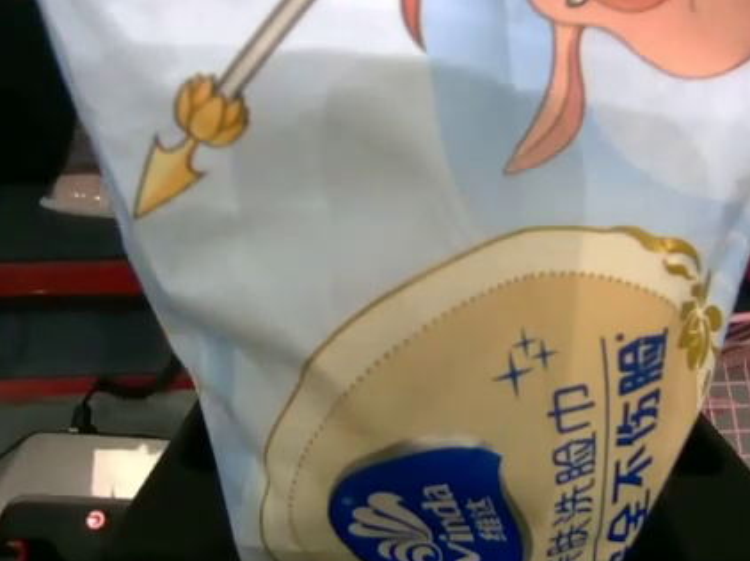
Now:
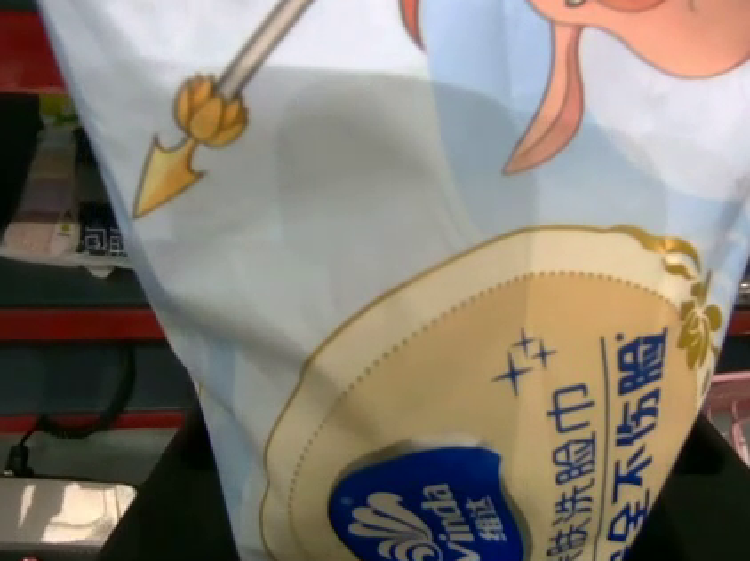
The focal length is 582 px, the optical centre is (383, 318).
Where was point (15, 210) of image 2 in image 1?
[64, 163]
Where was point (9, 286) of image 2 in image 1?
[62, 239]
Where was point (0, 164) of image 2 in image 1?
[48, 117]
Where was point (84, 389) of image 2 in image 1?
[142, 350]
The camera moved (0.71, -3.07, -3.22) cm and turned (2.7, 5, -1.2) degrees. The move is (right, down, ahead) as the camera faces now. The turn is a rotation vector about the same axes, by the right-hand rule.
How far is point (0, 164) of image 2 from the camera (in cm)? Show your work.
Same point in image 1: (48, 117)
Lens distortion: small
Without the rotation = (48, 117) rotated by (-2.7, -5, 1.2) degrees = (-13, 129)
Disparity in y = 129 − 164 = -35 px
Pixels from centre = 129 − 318 = -189 px
Depth = (focal length × move down − pixels from centre × move ahead) ÷ disparity = (582 × (-3.07) − (-189) × (-3.22)) ÷ (-35) = (-1786.74 − 608.58) ÷ (-35) = -2395.32 ÷ (-35) = 68.4 cm
